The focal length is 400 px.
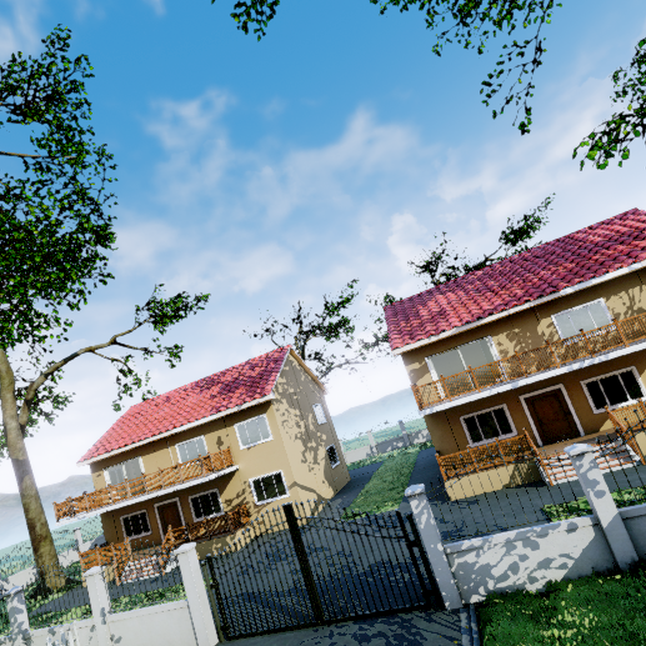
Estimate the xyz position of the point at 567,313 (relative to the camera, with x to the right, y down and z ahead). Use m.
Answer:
(10.38, -0.28, 17.69)

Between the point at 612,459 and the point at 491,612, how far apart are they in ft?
31.4

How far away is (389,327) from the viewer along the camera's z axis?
21.4 metres

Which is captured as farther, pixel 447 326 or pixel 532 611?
pixel 447 326

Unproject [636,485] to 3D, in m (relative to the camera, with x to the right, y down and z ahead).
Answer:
(9.25, 4.90, 11.96)

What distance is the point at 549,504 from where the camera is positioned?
12.5 meters

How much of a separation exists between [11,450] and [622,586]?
28642 millimetres

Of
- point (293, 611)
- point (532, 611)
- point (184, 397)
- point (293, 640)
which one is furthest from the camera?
point (184, 397)

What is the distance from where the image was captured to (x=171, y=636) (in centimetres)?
983

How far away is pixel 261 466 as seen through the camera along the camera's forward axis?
20.5m

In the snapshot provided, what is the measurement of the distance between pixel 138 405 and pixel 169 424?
7850mm

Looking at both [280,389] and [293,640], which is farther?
[280,389]

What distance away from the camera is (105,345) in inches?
1187

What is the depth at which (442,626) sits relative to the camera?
759 cm

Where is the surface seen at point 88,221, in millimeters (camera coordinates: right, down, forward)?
(-8642, -3607, 14568)

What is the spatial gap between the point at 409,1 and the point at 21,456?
35.3m

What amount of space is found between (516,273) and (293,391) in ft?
45.5

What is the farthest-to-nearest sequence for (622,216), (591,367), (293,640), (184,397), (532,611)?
(184,397) > (622,216) > (591,367) > (293,640) > (532,611)

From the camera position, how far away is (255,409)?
21.0 meters

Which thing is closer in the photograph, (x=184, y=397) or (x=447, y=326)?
(x=447, y=326)

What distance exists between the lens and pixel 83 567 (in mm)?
20464

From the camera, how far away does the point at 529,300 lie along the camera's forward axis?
58.1 feet

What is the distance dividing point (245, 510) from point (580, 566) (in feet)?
53.3
